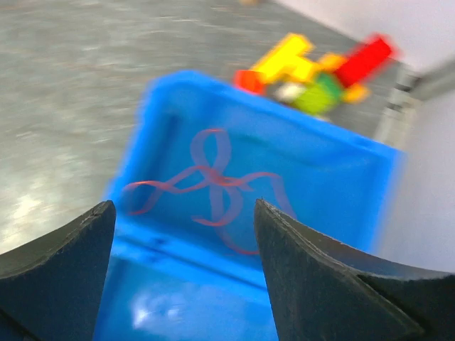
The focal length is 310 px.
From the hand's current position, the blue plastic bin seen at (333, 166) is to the right.
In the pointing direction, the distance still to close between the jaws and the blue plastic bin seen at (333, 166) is 136 mm.
